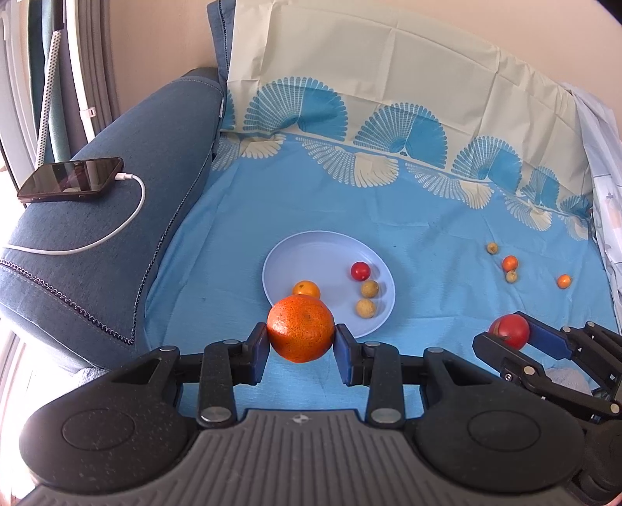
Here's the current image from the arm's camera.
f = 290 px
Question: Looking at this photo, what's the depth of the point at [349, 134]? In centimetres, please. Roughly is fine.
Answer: About 67 cm from the camera.

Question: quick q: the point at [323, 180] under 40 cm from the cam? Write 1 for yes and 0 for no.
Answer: 0

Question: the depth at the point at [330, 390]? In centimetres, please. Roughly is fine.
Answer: 32 cm from the camera.

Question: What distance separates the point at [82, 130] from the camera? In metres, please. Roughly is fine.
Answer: Approximately 0.57 m.

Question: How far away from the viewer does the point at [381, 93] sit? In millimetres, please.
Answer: Maybe 604 mm.

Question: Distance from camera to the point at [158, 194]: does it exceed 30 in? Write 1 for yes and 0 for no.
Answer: 0

